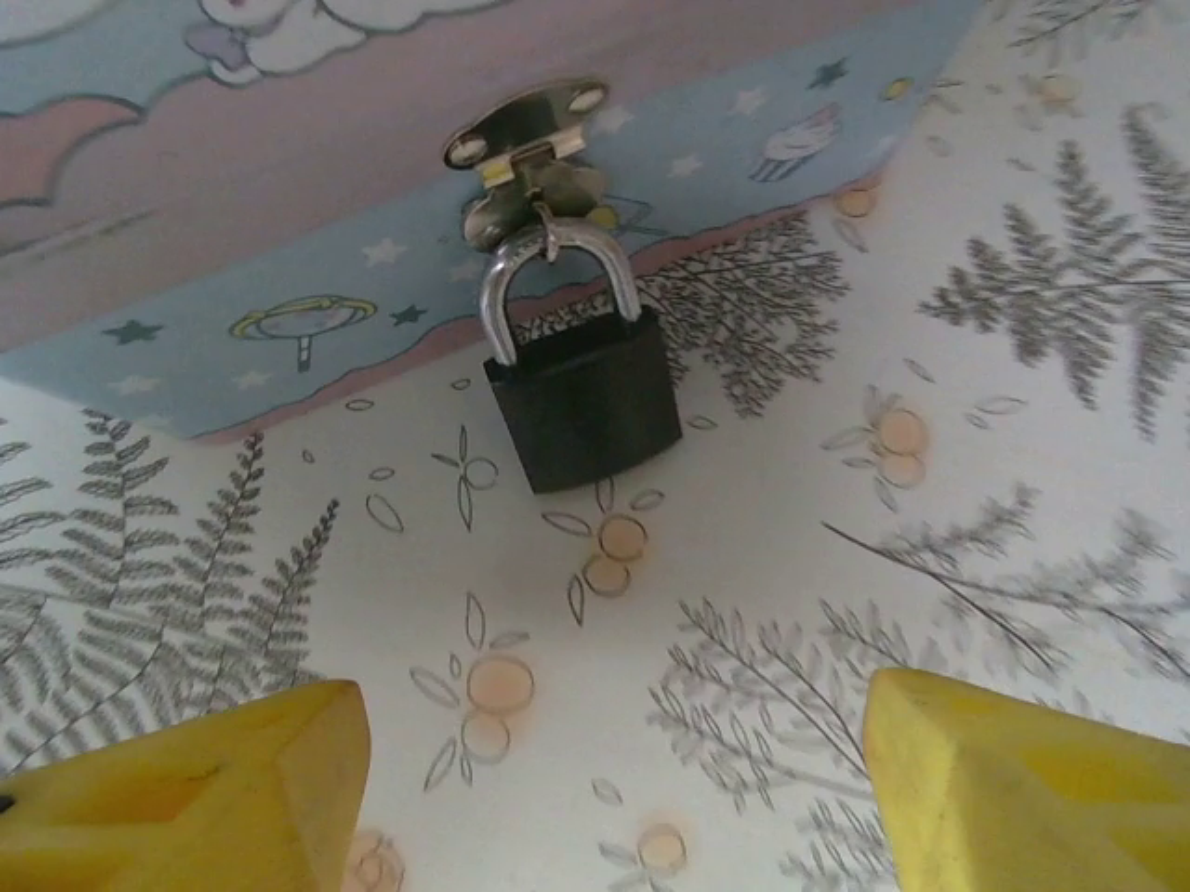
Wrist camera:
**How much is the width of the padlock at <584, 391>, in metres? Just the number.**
0.032

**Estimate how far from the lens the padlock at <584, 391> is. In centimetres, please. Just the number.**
12.8

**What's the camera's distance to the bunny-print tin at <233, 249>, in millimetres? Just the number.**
93

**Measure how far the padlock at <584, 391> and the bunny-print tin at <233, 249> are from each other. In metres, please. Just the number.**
0.059

